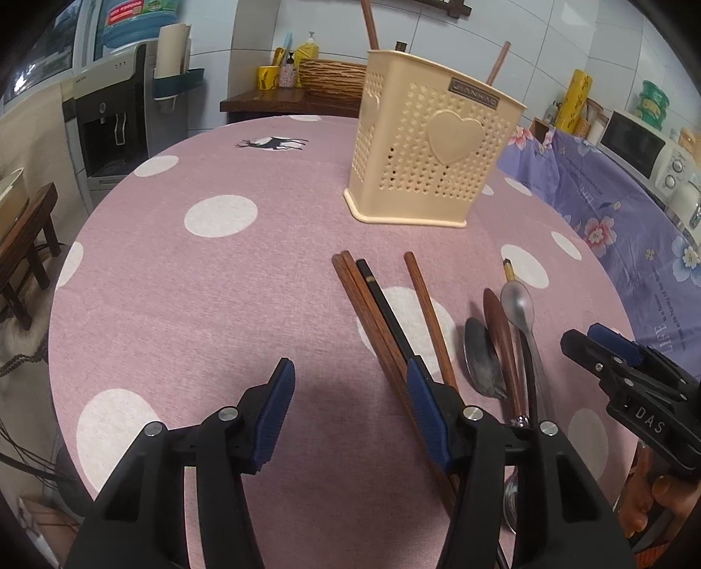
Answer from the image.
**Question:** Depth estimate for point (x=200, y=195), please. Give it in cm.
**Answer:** 23.2 centimeters.

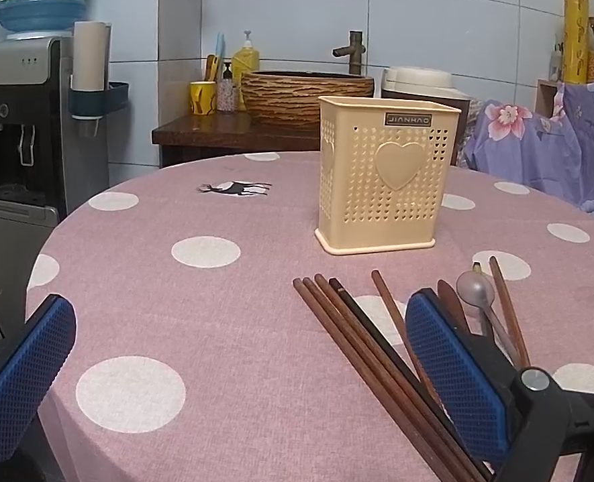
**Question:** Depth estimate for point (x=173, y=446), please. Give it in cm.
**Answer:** 20.1 centimeters.

